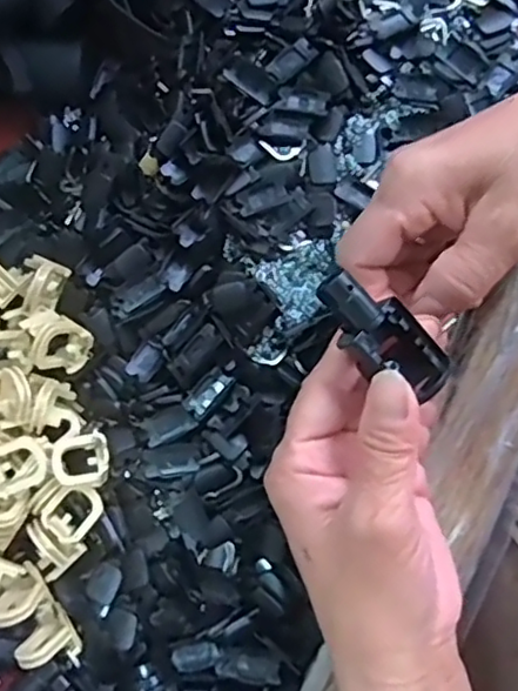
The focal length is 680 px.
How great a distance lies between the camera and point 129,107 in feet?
1.048

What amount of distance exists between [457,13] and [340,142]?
95mm

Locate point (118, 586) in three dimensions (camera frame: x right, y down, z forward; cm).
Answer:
(-6.3, 10.6, 30.7)

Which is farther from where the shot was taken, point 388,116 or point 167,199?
point 388,116

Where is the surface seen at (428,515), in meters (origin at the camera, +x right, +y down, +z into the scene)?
(0.065, 0.065, 0.274)

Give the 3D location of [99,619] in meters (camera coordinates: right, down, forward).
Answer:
(-0.070, 0.118, 0.302)

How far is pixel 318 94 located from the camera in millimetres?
314

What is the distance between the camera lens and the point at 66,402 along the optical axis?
31.0 cm

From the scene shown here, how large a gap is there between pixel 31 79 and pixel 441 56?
199mm

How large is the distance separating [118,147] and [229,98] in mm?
59

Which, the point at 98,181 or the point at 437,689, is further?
the point at 98,181

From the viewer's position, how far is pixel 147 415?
305mm

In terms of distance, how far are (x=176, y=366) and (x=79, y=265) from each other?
0.209 ft

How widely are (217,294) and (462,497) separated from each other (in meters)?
0.139

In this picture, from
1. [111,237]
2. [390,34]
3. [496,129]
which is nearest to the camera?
[496,129]

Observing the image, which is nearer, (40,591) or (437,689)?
(437,689)

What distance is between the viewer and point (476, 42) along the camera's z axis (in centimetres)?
33.4

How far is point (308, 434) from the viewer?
0.830 ft

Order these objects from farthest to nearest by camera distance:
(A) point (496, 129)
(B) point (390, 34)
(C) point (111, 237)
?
(B) point (390, 34) > (C) point (111, 237) > (A) point (496, 129)

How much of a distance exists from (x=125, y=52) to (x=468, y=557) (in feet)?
0.947

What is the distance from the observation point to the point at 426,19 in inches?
13.30

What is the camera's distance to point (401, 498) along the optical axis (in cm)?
23.3

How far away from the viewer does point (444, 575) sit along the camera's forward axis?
0.863 feet
